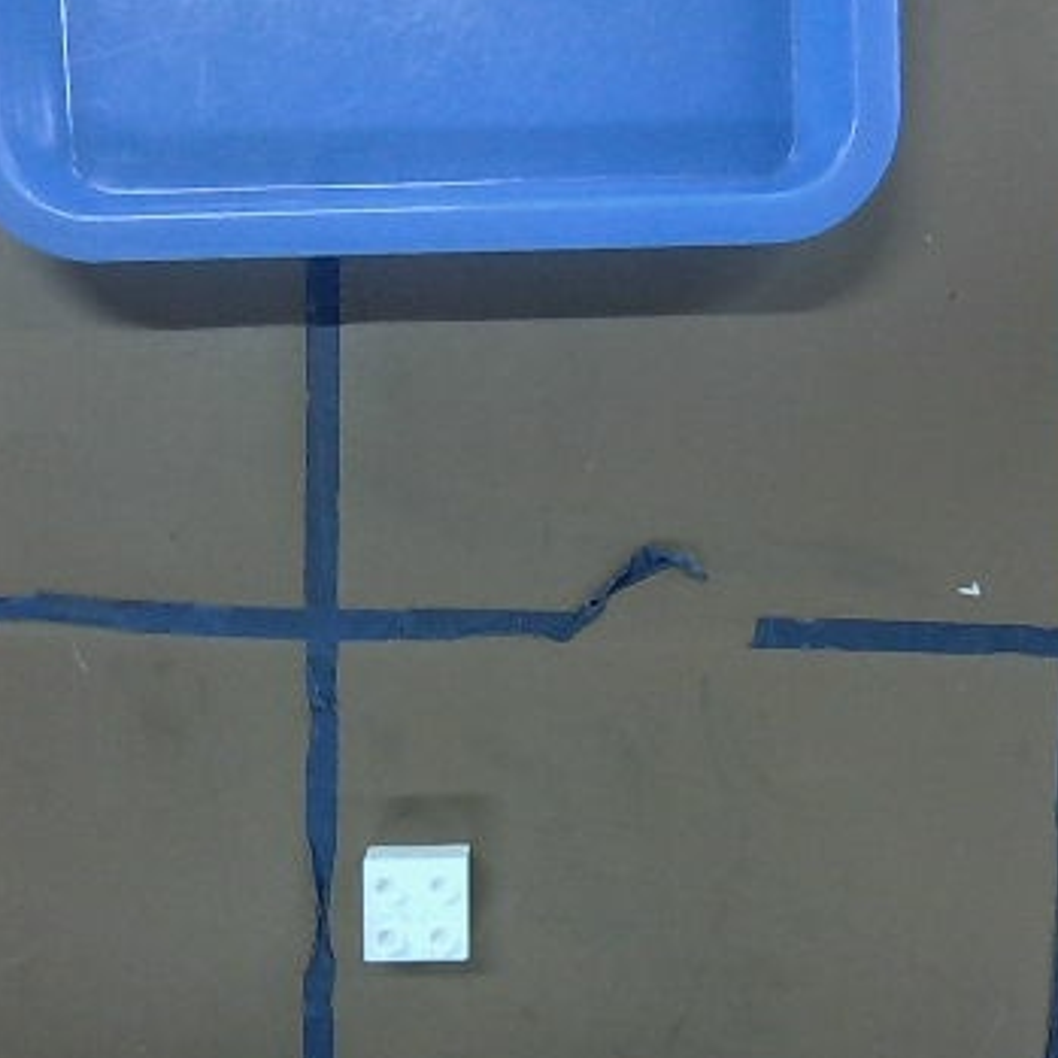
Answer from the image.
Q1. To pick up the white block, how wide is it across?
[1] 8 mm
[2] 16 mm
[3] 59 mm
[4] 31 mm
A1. 4

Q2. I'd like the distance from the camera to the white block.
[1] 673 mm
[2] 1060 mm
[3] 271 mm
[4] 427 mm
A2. 4

